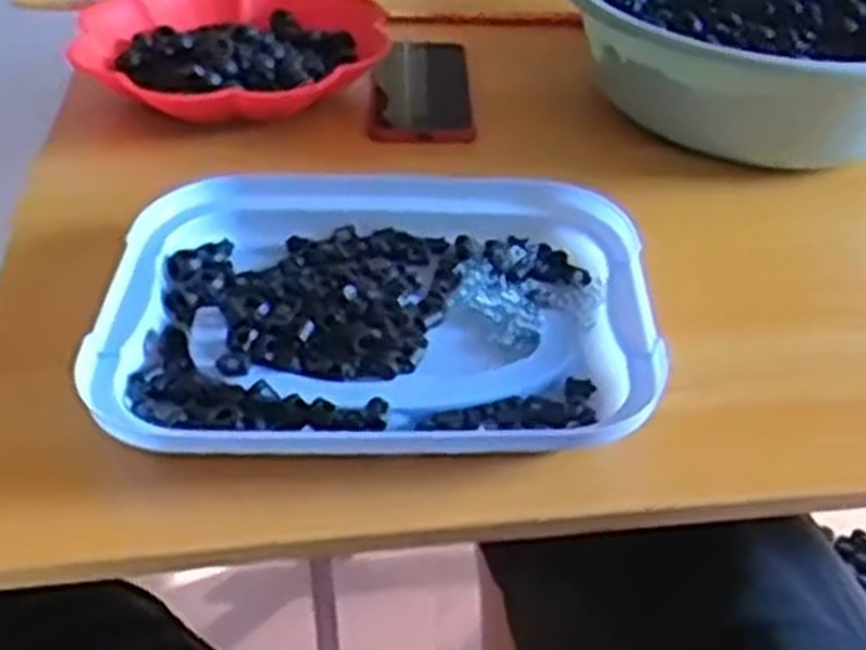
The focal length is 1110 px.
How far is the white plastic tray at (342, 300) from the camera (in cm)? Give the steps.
Opposite edges: (77, 348), (666, 344)
Real span ≈ 29.4 cm
Span in the image = √((666 − 77)² + (348 − 344)²) = 589 px
Depth = focal length × real span ÷ span in the image = 1110 × 29.4 ÷ 589 = 55.4 cm
